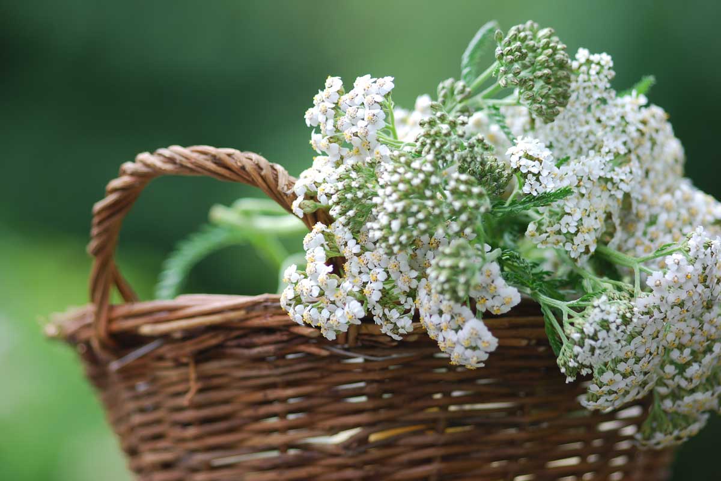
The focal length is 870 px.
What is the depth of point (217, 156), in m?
0.28
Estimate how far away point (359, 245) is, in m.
0.25
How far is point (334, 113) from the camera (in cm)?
25.8
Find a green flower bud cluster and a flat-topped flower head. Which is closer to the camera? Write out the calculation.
Green flower bud cluster: pixel (424, 201), depth ≈ 23.8 cm
Flat-topped flower head: pixel (535, 68), depth ≈ 26.9 cm
Comparison: 23.8 < 26.9
Answer: green flower bud cluster
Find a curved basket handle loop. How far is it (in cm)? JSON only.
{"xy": [158, 167], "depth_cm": 29.3}
